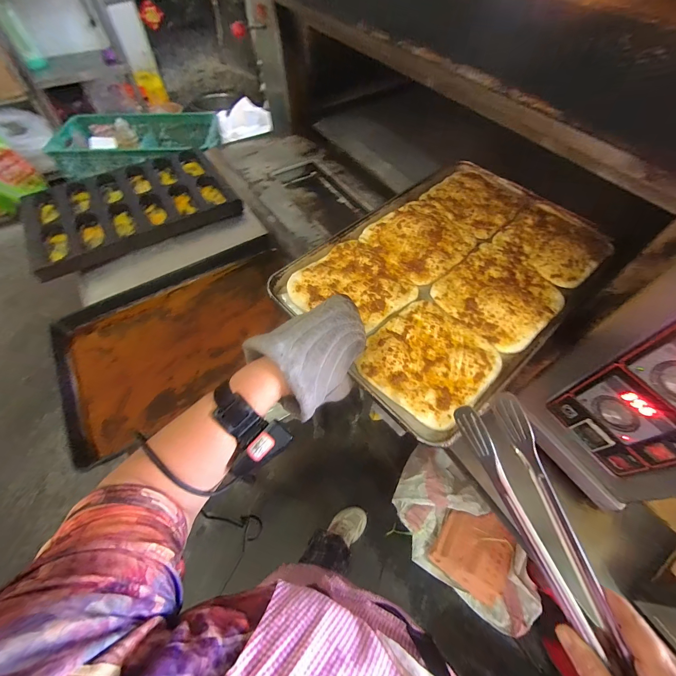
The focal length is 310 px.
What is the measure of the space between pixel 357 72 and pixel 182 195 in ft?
2.171

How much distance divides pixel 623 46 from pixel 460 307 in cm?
34.1

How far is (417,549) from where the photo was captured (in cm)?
101.7

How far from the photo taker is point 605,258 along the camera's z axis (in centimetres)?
59.2

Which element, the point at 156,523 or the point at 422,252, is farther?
the point at 422,252

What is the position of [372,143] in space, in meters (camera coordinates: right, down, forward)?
(0.092, -0.524, 0.848)

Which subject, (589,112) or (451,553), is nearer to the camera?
(589,112)

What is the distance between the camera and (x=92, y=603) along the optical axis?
0.185 metres

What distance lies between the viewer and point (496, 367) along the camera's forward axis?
48.5 cm

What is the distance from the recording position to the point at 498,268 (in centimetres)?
59.0

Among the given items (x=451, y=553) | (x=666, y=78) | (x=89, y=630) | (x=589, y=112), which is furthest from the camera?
(x=451, y=553)

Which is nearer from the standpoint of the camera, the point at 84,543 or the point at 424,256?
the point at 84,543

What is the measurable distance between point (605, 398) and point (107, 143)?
6.451ft

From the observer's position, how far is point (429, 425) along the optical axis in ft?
1.460

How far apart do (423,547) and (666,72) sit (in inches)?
46.10

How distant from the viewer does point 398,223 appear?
652 mm

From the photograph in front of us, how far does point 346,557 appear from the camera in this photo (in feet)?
3.169

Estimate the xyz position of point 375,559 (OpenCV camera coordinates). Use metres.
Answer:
(0.137, 0.811, 1.152)

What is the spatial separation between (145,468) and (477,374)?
445mm

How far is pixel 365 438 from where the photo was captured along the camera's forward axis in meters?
1.324

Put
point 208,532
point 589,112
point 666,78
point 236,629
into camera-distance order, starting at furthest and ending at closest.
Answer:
point 208,532 > point 589,112 > point 666,78 > point 236,629

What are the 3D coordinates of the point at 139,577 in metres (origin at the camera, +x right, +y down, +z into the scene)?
(-0.140, 0.169, 0.222)

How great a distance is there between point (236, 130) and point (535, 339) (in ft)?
5.290
